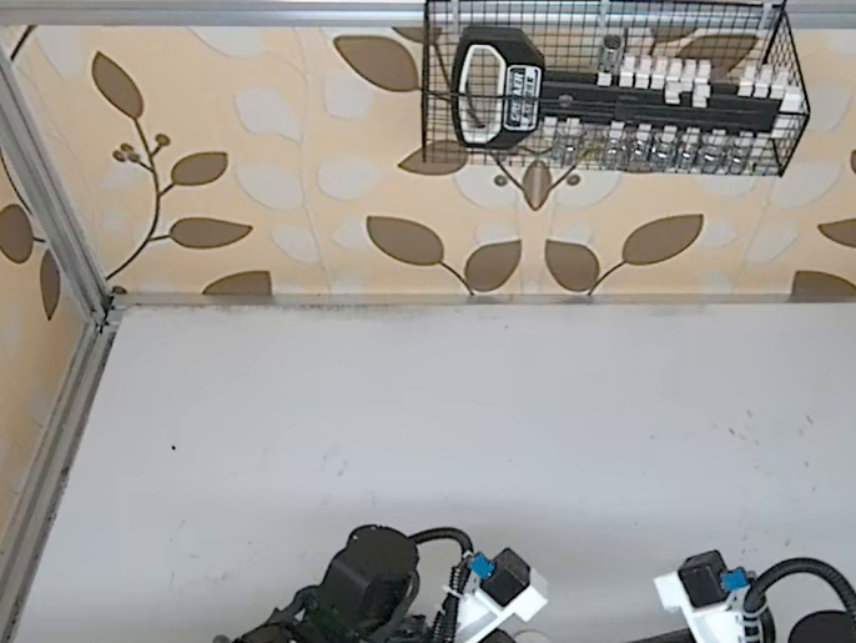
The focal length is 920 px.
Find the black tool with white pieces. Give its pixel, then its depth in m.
(505, 90), 0.847 m
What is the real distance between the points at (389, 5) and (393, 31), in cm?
5.3
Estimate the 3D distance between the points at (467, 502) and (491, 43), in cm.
48.8
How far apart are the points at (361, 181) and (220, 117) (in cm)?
17.6
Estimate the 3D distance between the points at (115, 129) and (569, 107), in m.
0.548
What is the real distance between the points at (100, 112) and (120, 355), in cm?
31.1
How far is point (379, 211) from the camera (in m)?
1.156
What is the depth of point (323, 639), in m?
0.686
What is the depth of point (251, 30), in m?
0.971
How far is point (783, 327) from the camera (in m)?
1.215
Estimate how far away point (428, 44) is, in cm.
95.4
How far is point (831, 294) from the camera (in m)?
1.260
